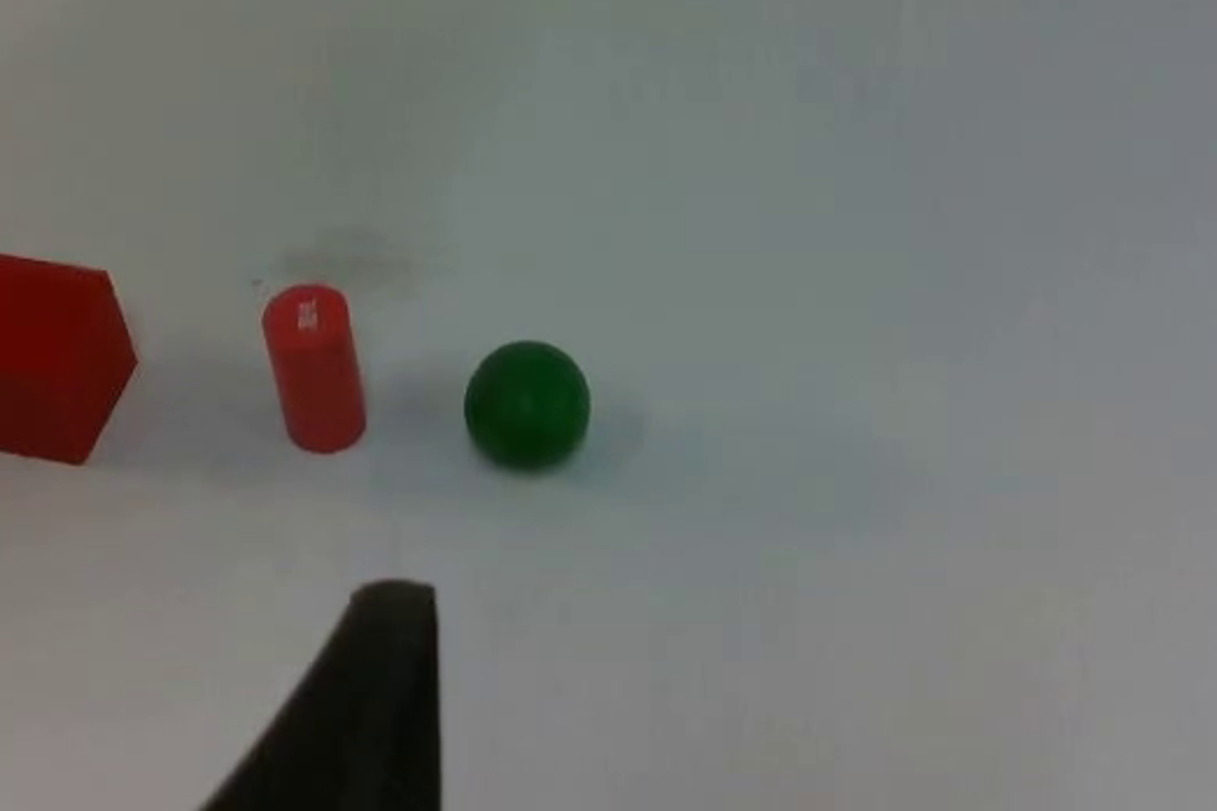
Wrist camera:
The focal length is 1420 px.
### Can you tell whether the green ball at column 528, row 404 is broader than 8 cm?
no

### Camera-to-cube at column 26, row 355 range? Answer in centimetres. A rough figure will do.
roughly 47 cm

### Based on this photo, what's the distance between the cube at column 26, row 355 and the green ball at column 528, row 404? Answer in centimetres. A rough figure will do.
roughly 17 cm

